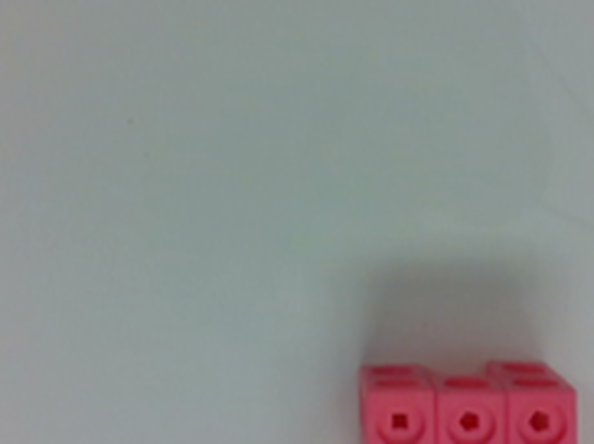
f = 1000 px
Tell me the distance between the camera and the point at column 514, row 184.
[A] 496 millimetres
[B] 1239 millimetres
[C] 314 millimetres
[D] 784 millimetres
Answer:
[C] 314 millimetres
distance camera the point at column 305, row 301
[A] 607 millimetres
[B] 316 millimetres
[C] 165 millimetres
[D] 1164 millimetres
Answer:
[B] 316 millimetres
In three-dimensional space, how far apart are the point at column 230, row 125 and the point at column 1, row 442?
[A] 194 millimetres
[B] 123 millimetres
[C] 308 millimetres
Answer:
[B] 123 millimetres
